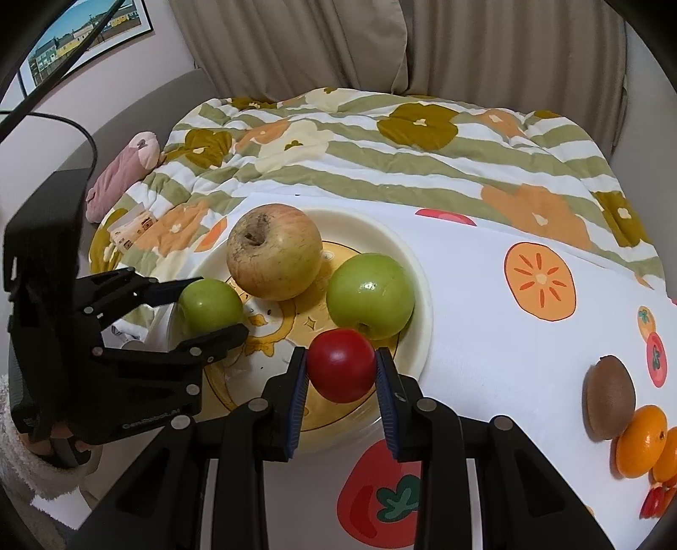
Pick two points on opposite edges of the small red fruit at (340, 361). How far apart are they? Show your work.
Actual size ≈ 3.3 cm
Edges: (339, 328), (343, 403)
Size in the image = √((343 - 339)² + (403 - 328)²) = 75 px
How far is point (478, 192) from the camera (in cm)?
47.6
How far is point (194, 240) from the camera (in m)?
0.58
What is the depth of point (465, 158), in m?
0.55
